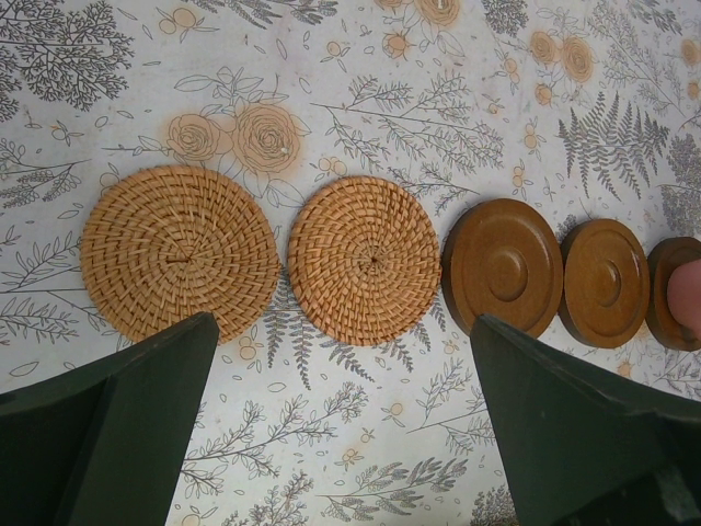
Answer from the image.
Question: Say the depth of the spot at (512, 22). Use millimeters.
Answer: Estimated at 334 mm.

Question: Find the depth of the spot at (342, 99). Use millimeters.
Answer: I'd say 271 mm.

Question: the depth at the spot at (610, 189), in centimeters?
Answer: 37.6 cm, roughly.

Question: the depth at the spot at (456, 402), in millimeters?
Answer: Around 299 mm.

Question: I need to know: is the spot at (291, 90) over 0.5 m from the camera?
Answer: Nope.

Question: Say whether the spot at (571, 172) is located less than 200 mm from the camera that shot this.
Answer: Nope.

